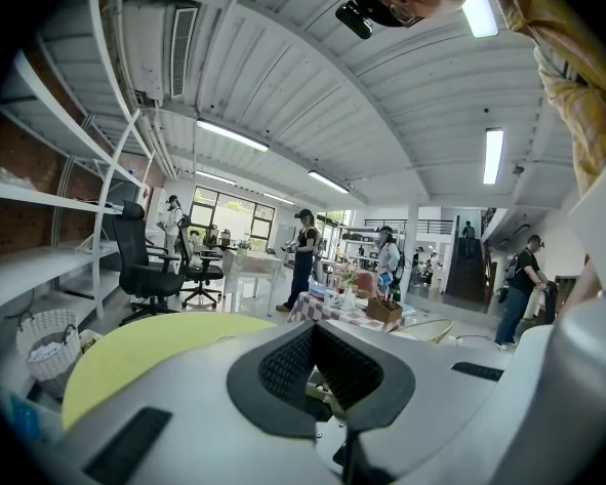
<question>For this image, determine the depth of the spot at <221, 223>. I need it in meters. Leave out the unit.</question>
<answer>5.117</answer>
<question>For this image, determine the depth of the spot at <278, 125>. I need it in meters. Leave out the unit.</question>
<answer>2.376</answer>
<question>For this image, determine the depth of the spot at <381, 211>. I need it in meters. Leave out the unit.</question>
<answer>4.924</answer>
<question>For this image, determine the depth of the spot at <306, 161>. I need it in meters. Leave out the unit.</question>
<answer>3.375</answer>
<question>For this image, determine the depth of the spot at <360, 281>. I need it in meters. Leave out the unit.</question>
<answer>1.481</answer>
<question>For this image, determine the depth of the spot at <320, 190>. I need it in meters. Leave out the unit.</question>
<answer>5.000</answer>
